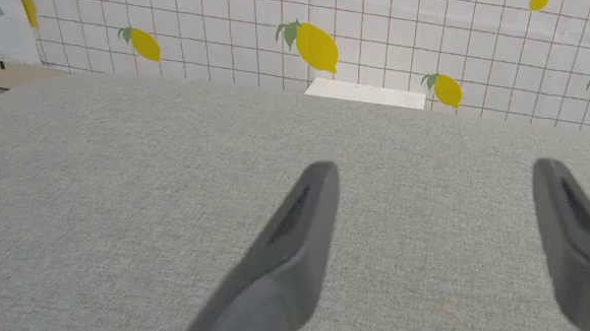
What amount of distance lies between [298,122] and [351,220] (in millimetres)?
134

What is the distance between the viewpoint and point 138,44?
108.4 cm

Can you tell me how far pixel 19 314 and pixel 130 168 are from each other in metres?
0.121

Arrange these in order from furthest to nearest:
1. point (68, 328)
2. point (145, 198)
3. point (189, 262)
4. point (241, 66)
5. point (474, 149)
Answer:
point (241, 66) > point (474, 149) > point (145, 198) > point (189, 262) > point (68, 328)

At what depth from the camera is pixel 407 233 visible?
0.959ft

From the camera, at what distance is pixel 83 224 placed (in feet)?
1.046

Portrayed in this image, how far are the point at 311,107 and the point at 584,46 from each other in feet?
2.103

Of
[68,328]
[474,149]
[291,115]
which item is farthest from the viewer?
[291,115]

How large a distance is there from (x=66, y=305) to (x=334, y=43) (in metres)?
0.768

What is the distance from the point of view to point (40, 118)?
0.439 meters

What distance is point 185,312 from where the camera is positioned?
25.9 centimetres

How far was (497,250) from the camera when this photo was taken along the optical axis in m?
0.275

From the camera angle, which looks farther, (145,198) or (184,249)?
(145,198)

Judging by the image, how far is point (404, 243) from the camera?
0.285 metres

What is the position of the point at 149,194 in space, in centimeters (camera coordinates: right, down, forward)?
(-8.8, 1.7, 34.0)

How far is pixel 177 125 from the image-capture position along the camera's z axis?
414 millimetres

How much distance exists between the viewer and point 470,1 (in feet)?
2.718

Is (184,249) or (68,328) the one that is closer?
(68,328)

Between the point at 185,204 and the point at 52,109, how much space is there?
0.621 feet

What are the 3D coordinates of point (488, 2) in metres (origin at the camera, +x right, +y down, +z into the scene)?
(0.334, -0.289, 0.820)

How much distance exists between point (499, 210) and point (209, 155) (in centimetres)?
20.4

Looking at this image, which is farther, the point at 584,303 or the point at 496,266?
the point at 496,266

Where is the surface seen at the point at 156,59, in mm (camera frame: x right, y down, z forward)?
(-273, -218, 1093)
